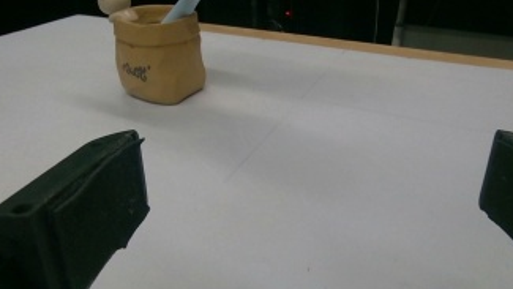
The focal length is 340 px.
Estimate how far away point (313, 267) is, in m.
0.175
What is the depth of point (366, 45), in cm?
52.3
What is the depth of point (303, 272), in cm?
17.3
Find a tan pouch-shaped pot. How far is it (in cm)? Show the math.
Pixel: (160, 59)
Opposite edges: (117, 60), (199, 49)
Apparent size = sqrt((199 - 117)^2 + (60 - 49)^2) = 83 px
Real size ≈ 7.6 cm
Distance from the camera = focal length * real size / apparent size = 340 * 7.6 / 83 = 31.1 cm
